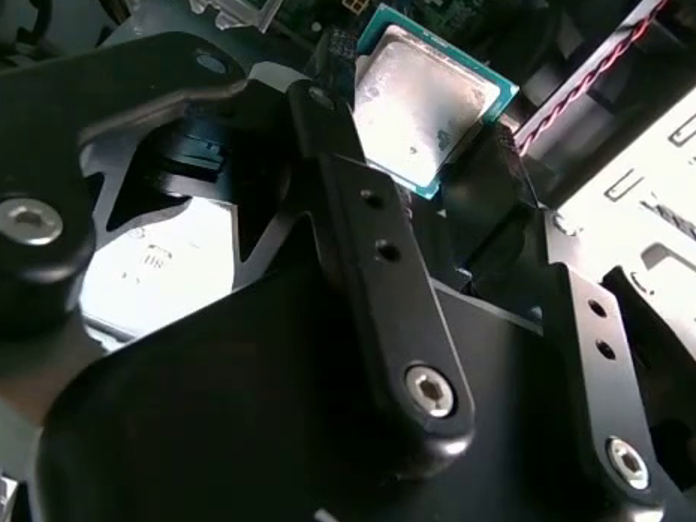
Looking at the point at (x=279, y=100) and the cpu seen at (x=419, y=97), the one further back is the cpu seen at (x=419, y=97).
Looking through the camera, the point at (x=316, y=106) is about 11.6cm away.
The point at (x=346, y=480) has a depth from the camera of 6.7cm.
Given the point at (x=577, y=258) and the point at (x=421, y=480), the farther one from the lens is the point at (x=577, y=258).
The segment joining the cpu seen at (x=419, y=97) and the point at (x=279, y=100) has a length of 4.6cm.
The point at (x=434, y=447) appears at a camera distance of 6.6cm.
